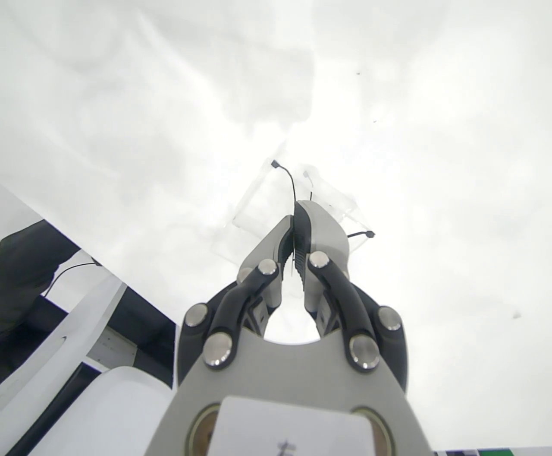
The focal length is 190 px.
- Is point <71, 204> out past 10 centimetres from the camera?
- Yes.
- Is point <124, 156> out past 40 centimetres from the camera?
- No.
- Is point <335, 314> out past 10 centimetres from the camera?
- No.
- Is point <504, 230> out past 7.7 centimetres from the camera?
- Yes.
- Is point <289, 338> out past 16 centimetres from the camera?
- Yes.
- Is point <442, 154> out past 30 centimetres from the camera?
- No.
